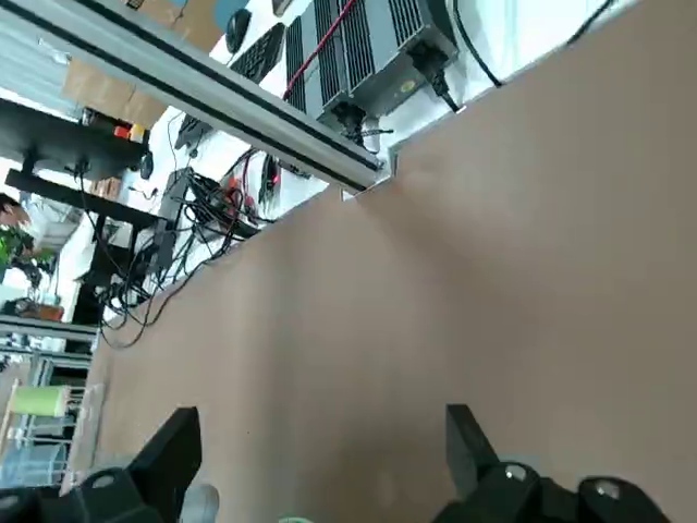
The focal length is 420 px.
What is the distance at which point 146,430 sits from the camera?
79.7 cm

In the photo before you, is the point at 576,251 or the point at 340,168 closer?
the point at 576,251

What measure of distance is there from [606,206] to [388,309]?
0.212m

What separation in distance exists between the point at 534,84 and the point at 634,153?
117 mm

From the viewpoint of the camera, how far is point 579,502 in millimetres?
93

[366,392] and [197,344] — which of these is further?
[197,344]

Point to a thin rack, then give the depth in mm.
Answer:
(75, 435), 1089 mm

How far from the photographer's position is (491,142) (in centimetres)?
38.6

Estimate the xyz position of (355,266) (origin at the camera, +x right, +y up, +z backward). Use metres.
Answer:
(0.006, -0.003, -0.482)

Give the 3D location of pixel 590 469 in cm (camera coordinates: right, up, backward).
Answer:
(15.2, -12.9, -26.3)

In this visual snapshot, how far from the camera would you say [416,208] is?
1.428ft

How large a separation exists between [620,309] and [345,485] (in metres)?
0.289

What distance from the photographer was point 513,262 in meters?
0.340

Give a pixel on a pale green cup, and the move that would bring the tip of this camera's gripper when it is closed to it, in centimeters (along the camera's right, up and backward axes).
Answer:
(39,401), offset (-72.9, -27.4, -83.9)

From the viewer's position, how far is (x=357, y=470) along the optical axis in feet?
1.308

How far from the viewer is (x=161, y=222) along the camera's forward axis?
1.003 m

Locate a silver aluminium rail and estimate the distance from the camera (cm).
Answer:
(207, 94), 33.7 cm

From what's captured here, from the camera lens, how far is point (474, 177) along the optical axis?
15.38 inches

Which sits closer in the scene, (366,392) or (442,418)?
(442,418)

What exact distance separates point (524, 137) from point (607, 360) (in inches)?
7.66
